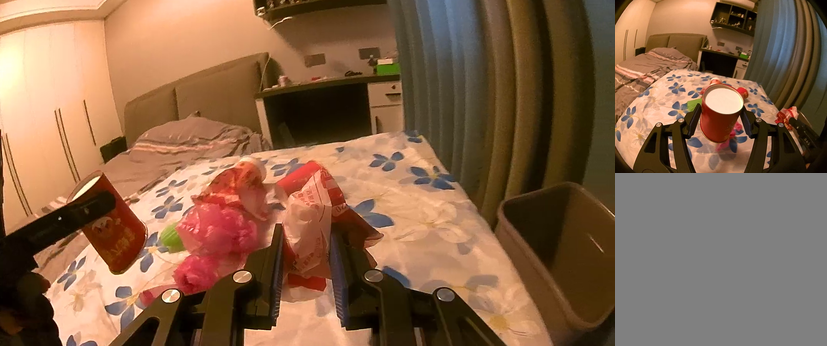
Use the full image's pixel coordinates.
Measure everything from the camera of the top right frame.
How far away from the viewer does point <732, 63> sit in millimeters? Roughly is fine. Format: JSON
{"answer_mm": 1516}
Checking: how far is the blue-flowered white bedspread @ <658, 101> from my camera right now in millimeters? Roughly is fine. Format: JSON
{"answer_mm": 269}
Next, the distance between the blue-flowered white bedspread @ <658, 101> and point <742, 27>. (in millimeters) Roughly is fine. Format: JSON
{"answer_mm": 1925}
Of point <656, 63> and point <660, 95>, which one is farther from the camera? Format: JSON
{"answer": "point <656, 63>"}
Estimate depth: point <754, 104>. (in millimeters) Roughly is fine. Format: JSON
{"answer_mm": 428}
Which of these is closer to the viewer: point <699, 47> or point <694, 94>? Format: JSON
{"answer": "point <694, 94>"}
